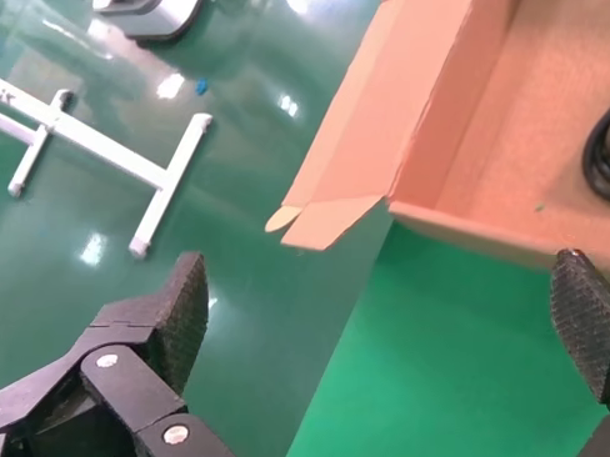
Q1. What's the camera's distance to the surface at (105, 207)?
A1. 1.97 m

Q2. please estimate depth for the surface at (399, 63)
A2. 0.40 m

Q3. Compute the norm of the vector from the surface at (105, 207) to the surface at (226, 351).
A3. 0.80 m

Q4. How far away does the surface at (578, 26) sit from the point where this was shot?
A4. 0.34 m

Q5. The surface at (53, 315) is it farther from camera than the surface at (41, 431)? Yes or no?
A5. yes

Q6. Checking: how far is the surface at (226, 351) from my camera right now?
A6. 1.48 m

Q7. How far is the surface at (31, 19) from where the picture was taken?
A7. 3.13 m

